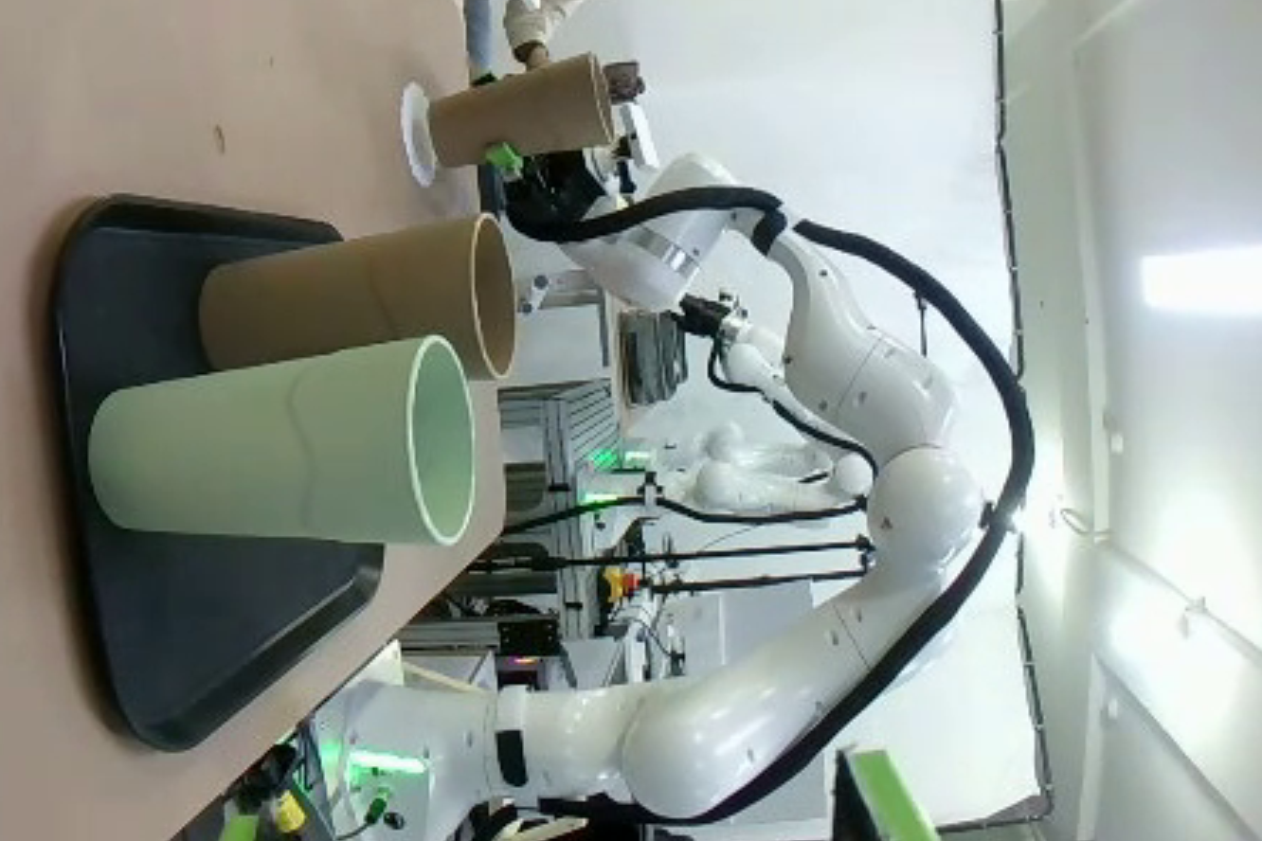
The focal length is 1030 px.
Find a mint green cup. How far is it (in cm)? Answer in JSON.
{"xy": [285, 456], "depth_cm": 39.2}
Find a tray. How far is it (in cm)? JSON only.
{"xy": [143, 632], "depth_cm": 45.4}
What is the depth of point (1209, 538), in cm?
287.9
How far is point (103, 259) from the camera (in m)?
0.438
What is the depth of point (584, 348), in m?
2.933
